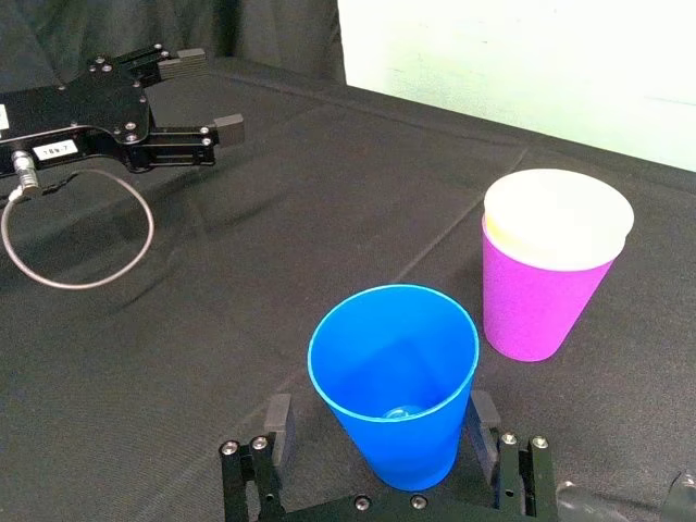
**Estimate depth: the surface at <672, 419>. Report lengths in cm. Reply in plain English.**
It's 21.3 cm away.

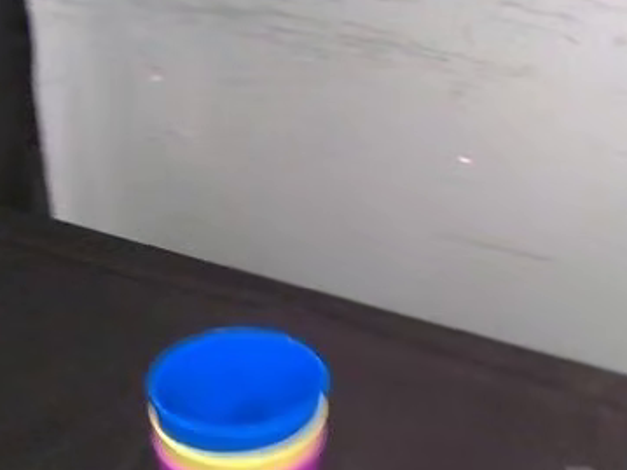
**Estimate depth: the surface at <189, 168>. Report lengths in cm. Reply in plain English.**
It's 90.1 cm away.

